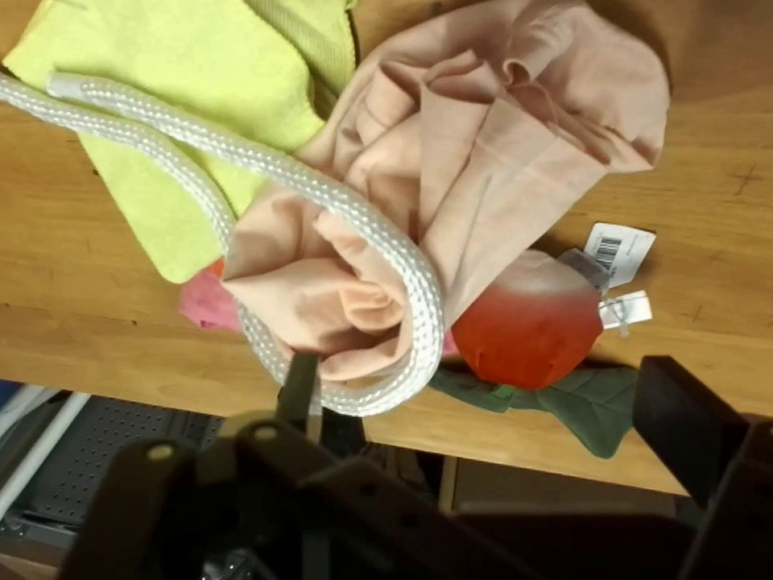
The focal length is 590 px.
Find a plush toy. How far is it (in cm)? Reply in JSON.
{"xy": [531, 321], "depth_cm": 30.9}
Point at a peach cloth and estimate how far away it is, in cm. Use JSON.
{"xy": [471, 161], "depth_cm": 23.6}
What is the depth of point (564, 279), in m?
0.317
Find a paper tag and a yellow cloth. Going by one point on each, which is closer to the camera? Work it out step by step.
Paper tag: at (620, 250), depth ≈ 33.5 cm
Yellow cloth: at (190, 64), depth ≈ 28.1 cm
Depths: 28.1 < 33.5
Closer to the camera: yellow cloth
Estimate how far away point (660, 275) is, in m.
0.344
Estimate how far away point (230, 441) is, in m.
0.115
